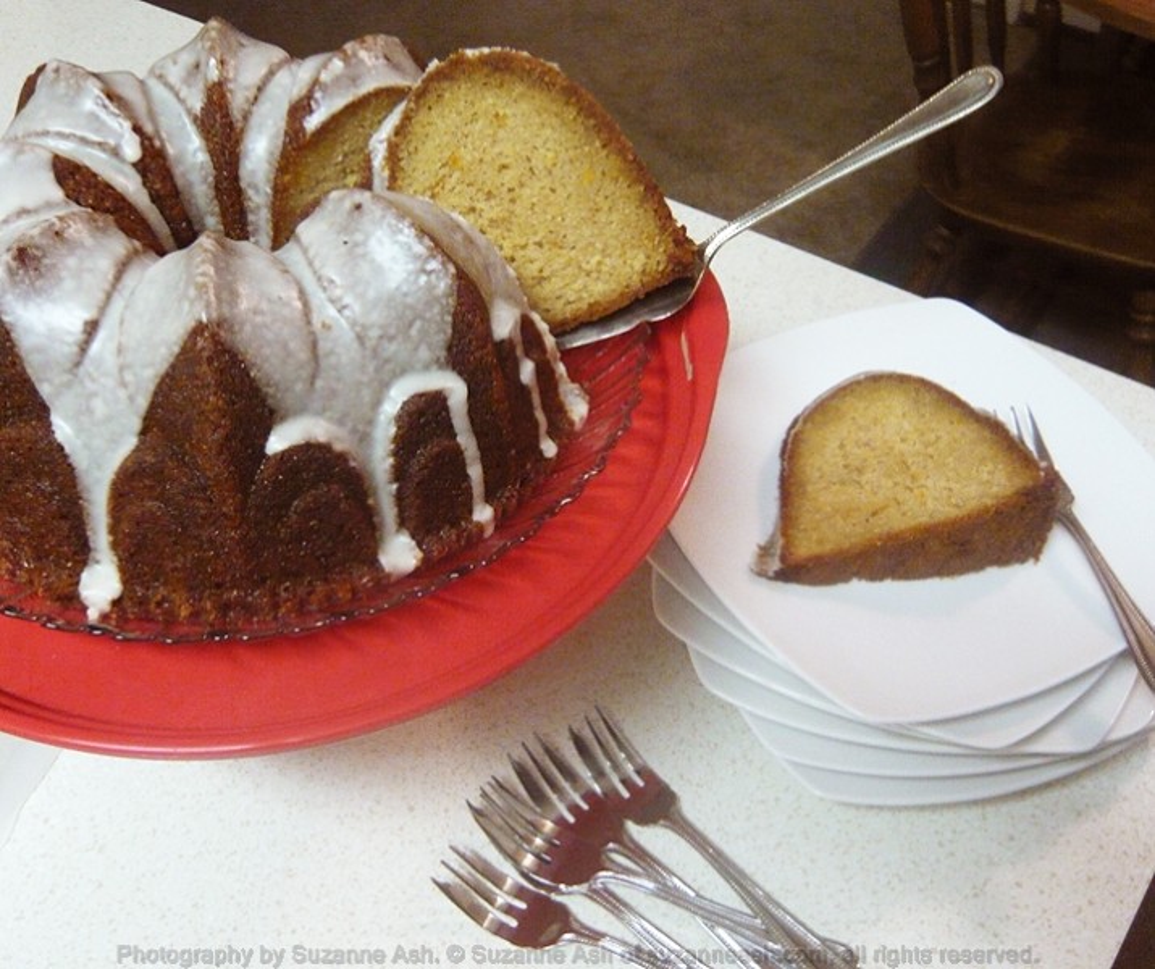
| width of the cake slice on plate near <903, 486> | 8 cm. |
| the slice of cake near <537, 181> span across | 6 cm. |
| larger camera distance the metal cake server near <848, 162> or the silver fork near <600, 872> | The metal cake server. |
